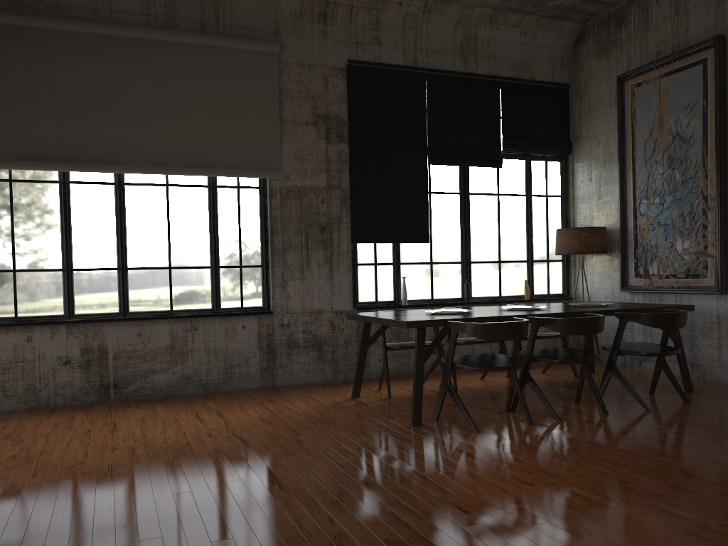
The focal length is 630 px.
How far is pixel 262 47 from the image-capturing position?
8.06 meters

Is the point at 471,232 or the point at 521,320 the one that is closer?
the point at 521,320

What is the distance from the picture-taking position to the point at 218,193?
8126 mm

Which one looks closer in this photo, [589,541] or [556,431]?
[589,541]

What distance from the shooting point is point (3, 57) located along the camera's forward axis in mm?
7063

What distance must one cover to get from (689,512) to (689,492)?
38 centimetres

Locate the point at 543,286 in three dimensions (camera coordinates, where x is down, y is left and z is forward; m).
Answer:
(-0.10, -2.87, 10.06)

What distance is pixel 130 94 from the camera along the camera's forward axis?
7586mm

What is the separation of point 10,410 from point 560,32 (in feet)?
30.5

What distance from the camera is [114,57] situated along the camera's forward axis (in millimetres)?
7484

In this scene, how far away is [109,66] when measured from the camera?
294 inches

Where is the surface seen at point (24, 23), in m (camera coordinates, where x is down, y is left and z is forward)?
(-3.03, 3.81, 7.07)

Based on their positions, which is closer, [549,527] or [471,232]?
[549,527]

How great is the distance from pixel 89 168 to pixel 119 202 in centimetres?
52

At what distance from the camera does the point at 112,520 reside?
150 inches

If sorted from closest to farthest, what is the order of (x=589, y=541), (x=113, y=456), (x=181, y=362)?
(x=589, y=541) → (x=113, y=456) → (x=181, y=362)

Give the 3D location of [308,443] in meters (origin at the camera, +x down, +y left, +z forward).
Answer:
(1.30, 0.48, 5.45)

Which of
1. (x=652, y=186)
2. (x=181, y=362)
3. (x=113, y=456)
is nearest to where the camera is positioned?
(x=113, y=456)

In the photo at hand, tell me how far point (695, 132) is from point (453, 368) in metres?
4.74

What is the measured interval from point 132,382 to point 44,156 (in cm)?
282

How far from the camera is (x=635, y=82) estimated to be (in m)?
8.79

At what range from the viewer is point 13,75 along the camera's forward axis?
712 centimetres

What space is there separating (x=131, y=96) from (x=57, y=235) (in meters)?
1.89
